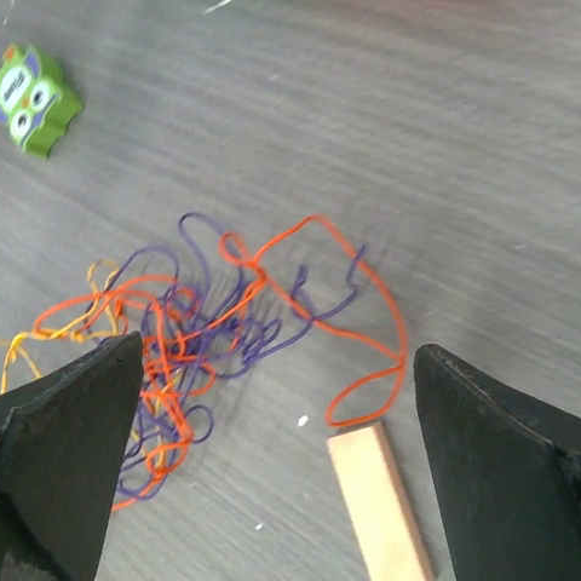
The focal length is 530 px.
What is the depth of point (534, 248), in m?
0.226
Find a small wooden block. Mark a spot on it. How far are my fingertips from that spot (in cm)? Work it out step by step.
Where the fingertips would meet: at (275, 351), depth ≈ 14.9 cm
Small wooden block: at (380, 513), depth ≈ 23.4 cm
Ahead = object depth - fingertip depth = 23.4 - 14.9 = 8.5 cm
Right of the fingertips ≈ 4.5 cm
Down from the fingertips ≈ 8.2 cm
Straight-line distance = √(ahead² + right² + down²) = √(8.5² + 4.5² + 8.2²) = 12.6 cm
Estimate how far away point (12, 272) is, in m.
0.363
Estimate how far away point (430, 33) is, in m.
0.251
